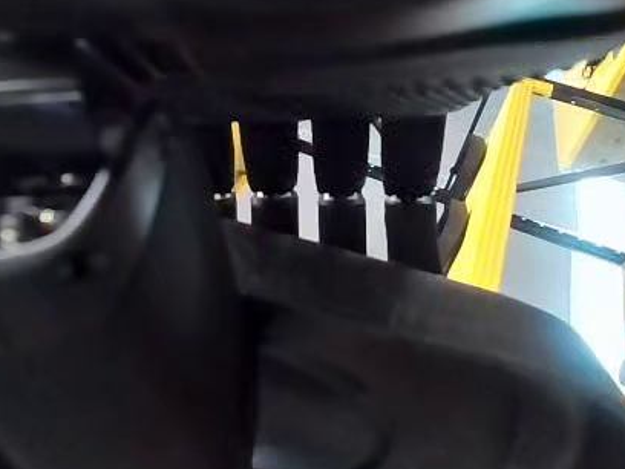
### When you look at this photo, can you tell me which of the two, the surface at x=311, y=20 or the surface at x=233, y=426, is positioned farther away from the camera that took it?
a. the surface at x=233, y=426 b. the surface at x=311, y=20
a. the surface at x=233, y=426

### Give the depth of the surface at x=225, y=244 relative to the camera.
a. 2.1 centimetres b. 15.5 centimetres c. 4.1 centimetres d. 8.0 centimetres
d. 8.0 centimetres

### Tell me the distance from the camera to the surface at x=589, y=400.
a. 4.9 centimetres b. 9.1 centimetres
b. 9.1 centimetres

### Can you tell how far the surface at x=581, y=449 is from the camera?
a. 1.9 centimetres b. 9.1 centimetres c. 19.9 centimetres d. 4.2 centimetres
b. 9.1 centimetres

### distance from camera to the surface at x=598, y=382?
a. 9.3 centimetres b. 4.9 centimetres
a. 9.3 centimetres

